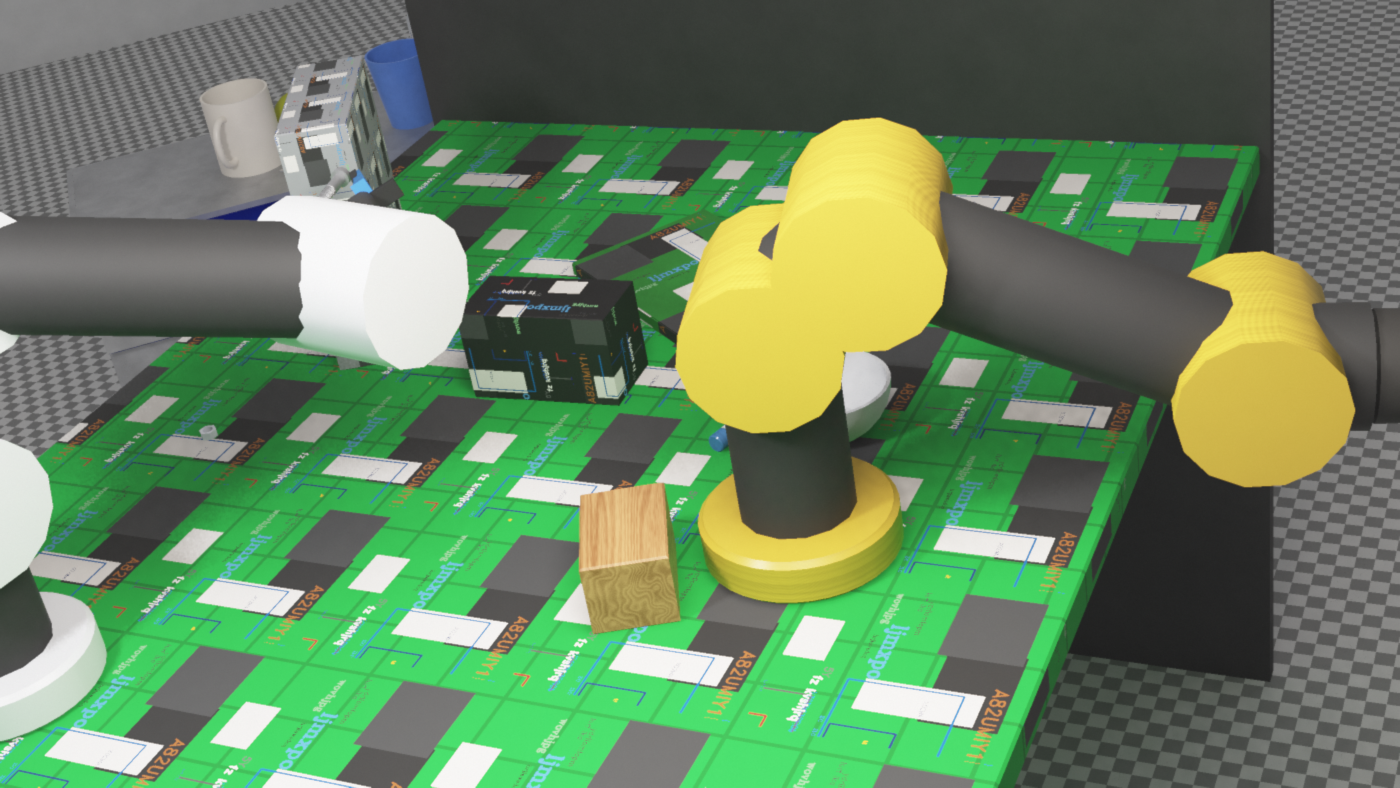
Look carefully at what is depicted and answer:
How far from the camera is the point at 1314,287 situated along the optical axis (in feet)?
4.138

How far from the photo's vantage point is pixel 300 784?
4.024ft

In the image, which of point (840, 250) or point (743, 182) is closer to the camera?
point (840, 250)

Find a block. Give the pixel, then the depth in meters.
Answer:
(628, 558), 1.288 meters

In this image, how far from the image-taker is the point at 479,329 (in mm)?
1578

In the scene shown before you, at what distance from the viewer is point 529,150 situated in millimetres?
2056

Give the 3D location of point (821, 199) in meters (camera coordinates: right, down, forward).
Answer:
(0.073, -0.117, 1.165)

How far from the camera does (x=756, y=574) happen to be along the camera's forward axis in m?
1.302

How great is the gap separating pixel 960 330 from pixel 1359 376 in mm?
247

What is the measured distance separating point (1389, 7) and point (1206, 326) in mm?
2766

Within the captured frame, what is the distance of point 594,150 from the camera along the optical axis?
2030mm

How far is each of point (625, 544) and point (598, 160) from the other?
0.784 meters

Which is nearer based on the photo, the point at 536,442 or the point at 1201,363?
the point at 1201,363

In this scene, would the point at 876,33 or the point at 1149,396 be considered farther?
the point at 876,33

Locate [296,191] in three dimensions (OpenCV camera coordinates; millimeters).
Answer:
(-335, -168, 1607)

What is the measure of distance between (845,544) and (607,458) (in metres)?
0.271

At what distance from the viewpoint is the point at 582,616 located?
133.4 centimetres

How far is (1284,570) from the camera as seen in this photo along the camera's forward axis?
7.496 feet
